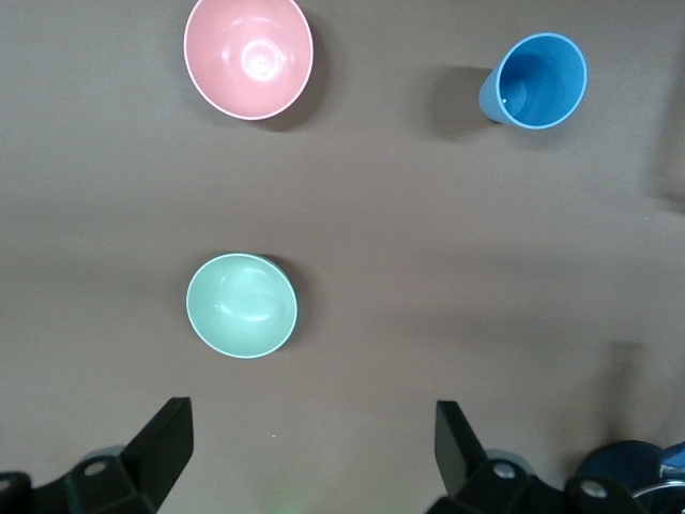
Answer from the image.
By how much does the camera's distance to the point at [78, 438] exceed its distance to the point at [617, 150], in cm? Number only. 12.7
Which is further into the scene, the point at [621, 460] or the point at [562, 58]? point at [621, 460]
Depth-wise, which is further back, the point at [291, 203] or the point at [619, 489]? point at [291, 203]
